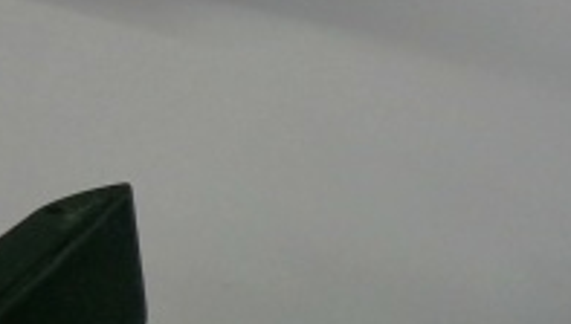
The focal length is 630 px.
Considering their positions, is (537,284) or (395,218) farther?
(395,218)

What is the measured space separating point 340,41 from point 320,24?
15mm

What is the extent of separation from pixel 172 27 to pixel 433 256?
15.0cm

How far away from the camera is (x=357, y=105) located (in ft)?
0.696

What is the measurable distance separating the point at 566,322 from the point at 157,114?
149 mm

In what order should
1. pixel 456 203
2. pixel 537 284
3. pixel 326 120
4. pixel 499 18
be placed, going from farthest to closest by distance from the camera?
pixel 499 18
pixel 326 120
pixel 456 203
pixel 537 284

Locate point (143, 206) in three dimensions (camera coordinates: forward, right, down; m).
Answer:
(0.199, -0.042, 0.014)

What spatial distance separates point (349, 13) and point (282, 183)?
8.9 cm

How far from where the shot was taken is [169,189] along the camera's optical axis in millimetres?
202

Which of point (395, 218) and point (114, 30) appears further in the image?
point (114, 30)

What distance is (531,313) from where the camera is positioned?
150mm

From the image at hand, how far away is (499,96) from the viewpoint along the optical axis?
20.3cm

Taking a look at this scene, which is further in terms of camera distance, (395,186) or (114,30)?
(114,30)

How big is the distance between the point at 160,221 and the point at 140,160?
2.8cm

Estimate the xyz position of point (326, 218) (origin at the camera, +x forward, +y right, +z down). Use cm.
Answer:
(18.3, 1.2, 1.6)

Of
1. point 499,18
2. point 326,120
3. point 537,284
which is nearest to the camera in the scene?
point 537,284

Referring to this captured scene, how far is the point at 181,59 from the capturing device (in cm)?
24.6

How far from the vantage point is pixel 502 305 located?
0.502 feet

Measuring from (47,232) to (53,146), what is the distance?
0.156m

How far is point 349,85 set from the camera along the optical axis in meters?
0.220

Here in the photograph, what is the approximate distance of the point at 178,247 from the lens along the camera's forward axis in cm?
18.6

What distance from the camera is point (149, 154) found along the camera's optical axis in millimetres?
214

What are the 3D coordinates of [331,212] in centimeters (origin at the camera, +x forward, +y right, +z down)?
(18.4, 1.4, 1.5)
